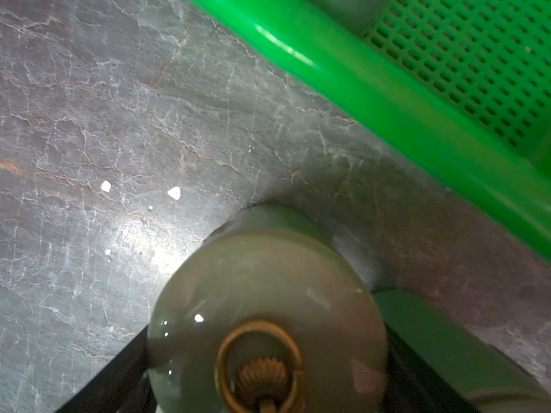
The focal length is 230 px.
The lateral and vertical move bringing the gripper in line with the basket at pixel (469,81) is 13.1 centimetres to the right and 8.7 centimetres up.
Only counting the approach direction, the basket is forward of the fingertip plane by 10.3 centimetres.
